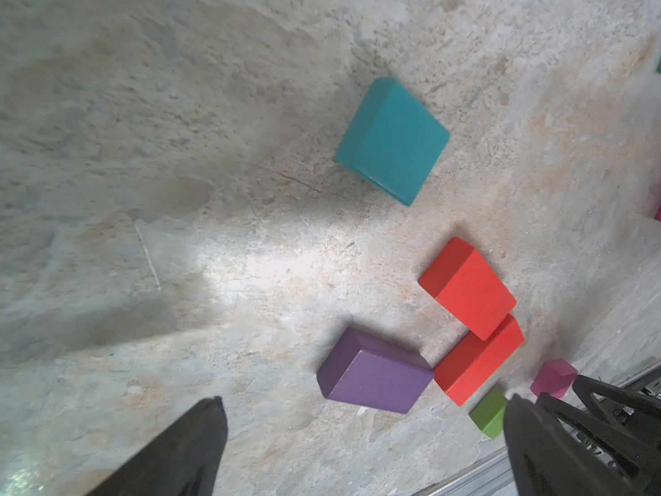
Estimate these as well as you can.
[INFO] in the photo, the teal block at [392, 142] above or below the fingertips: above
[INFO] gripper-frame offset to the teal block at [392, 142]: right: 1 cm / up: 7 cm / forward: 4 cm
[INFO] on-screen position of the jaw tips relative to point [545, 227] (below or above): below
